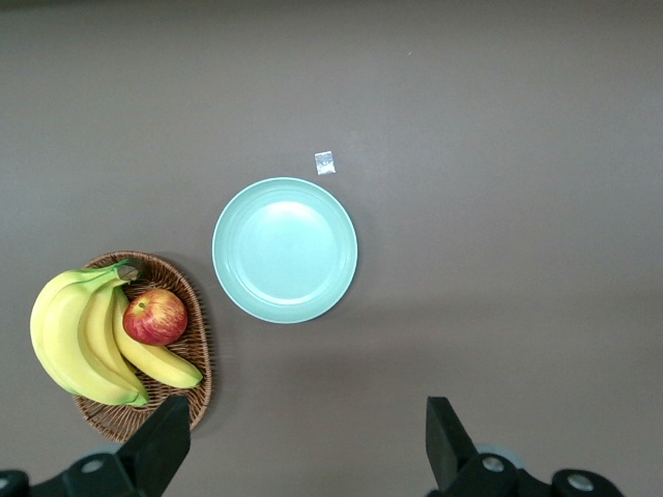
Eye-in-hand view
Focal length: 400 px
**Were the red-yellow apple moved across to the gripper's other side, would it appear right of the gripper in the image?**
Yes

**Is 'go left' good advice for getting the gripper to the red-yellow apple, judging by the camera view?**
Yes

